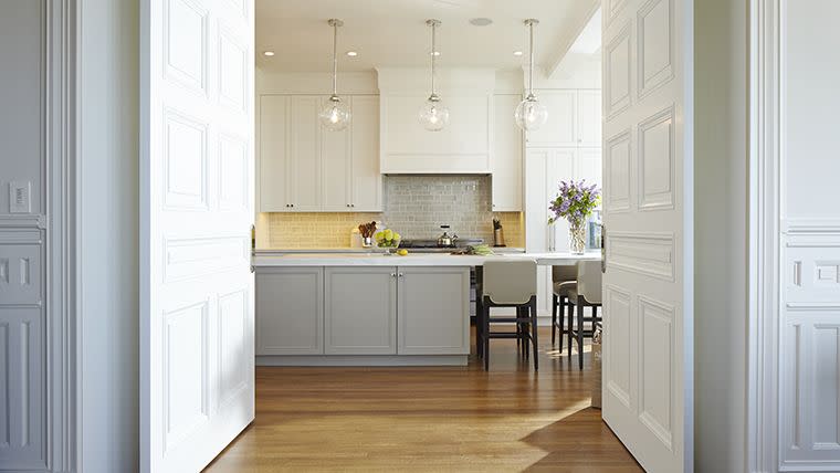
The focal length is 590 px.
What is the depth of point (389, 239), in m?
5.06
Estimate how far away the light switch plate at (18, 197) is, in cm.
210.2
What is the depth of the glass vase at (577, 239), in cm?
518.4
